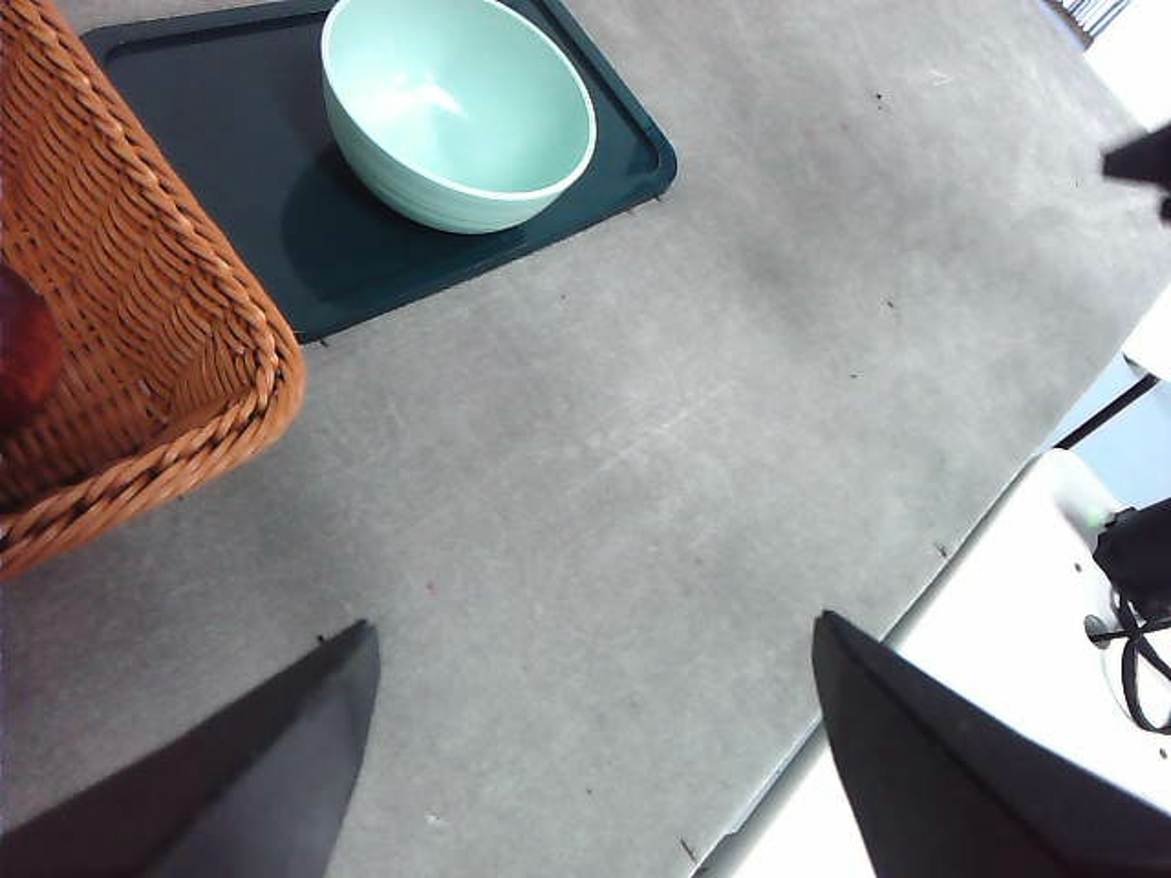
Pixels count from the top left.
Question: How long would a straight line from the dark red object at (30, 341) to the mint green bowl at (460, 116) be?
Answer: 0.243 m

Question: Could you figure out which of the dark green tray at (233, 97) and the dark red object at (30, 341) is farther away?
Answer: the dark green tray

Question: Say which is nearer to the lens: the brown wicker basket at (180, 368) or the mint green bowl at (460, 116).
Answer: the brown wicker basket

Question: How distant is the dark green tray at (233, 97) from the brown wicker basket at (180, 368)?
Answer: 0.155 m

